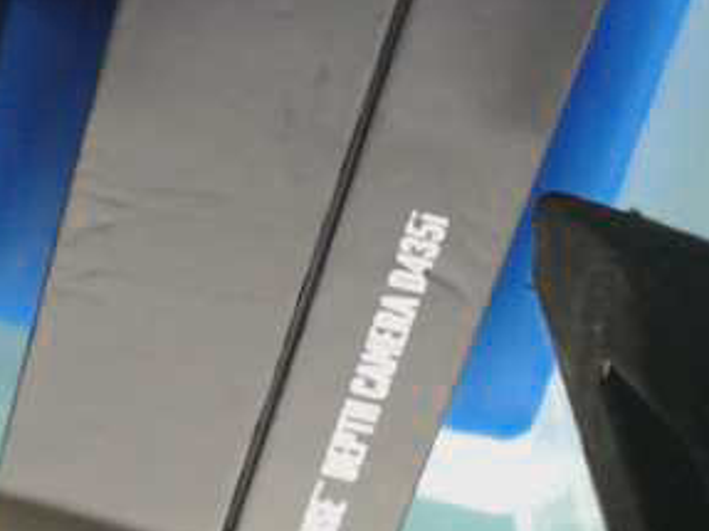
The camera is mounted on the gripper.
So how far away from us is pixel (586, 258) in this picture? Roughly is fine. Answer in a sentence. The depth is 6 inches.
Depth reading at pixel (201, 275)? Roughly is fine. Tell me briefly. About 8 inches from the camera.
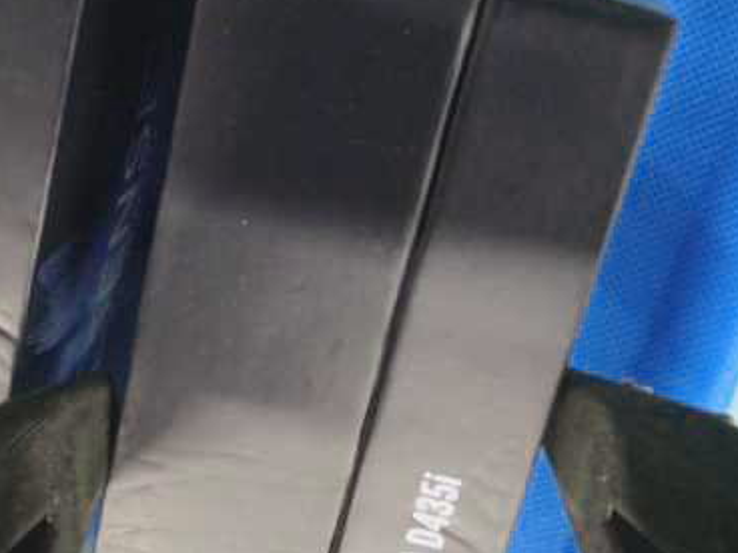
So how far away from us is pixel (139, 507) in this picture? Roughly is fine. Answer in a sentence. The depth is 6 inches.
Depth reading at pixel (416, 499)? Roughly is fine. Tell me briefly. About 6 inches from the camera.
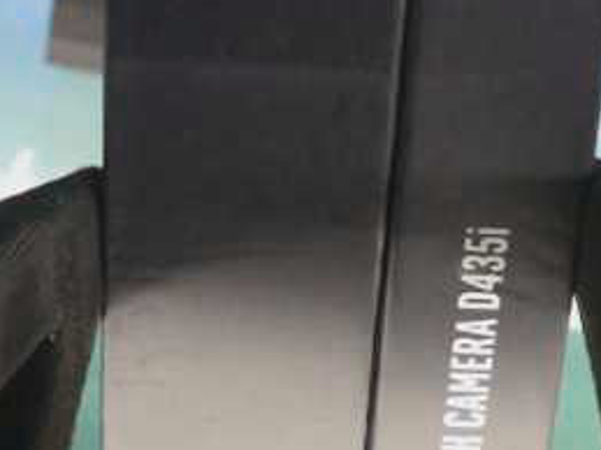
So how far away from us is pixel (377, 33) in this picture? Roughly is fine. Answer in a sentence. The depth is 6 inches.
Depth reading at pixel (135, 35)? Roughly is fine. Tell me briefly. About 6 inches from the camera.
